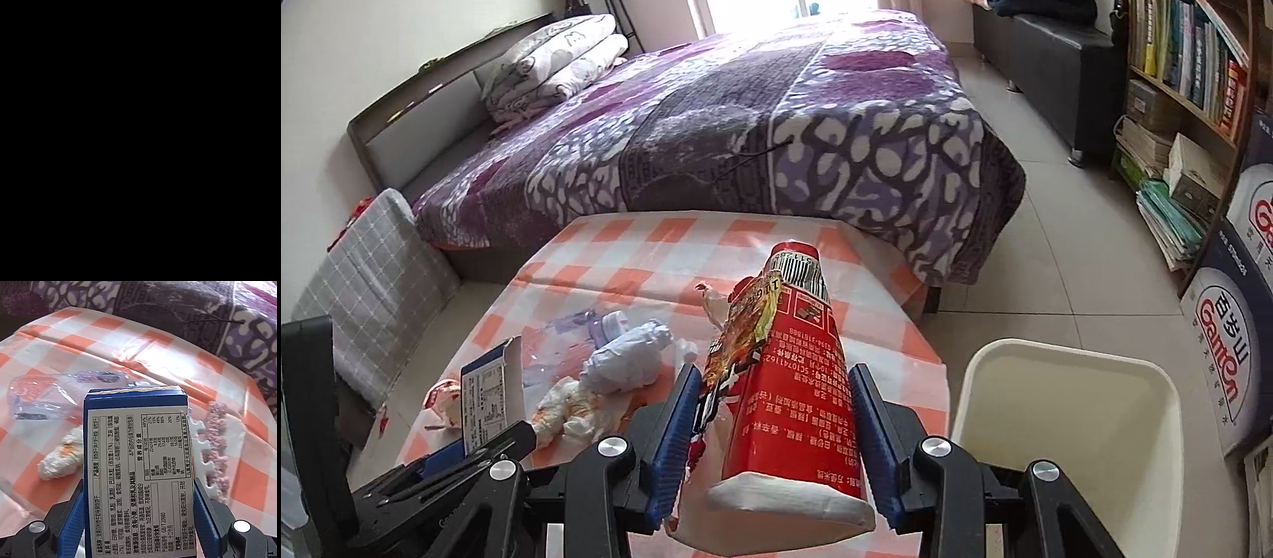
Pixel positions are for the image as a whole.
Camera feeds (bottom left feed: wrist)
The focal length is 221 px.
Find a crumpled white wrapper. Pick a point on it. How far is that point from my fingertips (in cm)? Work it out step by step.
Where the fingertips would meet: at (139, 487), depth ≈ 13.1 cm
Crumpled white wrapper: at (62, 457), depth ≈ 21.9 cm
Ahead = object depth - fingertip depth = 21.9 - 13.1 = 8.8 cm
Right of the fingertips ≈ -8.0 cm
Down from the fingertips ≈ -0.6 cm
Straight-line distance = √(ahead² + right² + down²) = √(8.8² + (-8.0)² + (-0.6)²) = 11.9 cm
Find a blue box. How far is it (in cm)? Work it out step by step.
Position in the image: (138, 479)
Edge pixels: (84, 480), (193, 475)
Apparent size = √((193 - 84)² + (480 - 475)²) = 109 px
Real size ≈ 5.5 cm
Depth = focal length × real size / apparent size = 221 × 5.5 / 109 = 11.2 cm
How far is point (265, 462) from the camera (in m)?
0.278
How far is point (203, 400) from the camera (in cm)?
32.3
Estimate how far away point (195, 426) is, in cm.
27.9
